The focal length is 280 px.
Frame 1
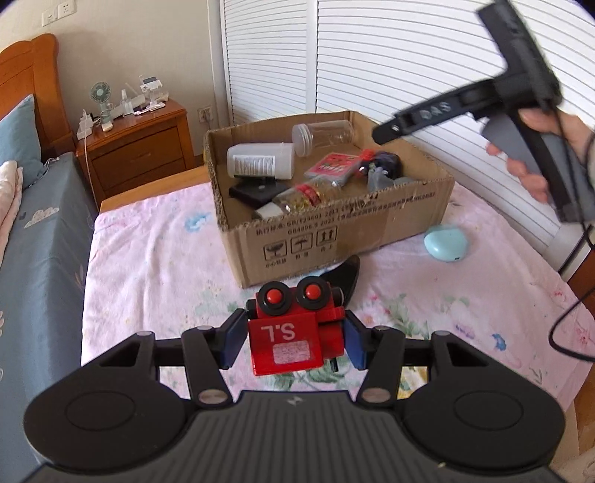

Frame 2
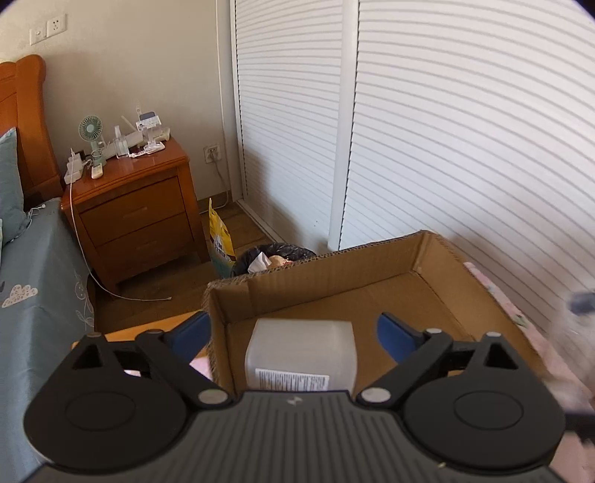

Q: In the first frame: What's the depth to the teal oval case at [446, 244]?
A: Its depth is about 27.1 cm.
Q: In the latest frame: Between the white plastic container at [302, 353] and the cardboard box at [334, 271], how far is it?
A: Estimated: 10.5 cm.
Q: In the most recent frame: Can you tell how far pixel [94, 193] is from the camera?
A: Depth: 69.5 cm.
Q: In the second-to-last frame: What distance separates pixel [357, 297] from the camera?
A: Pixel [357, 297] sits about 25.1 cm away.
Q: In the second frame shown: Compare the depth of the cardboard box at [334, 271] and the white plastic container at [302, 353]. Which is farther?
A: Looks like the cardboard box.
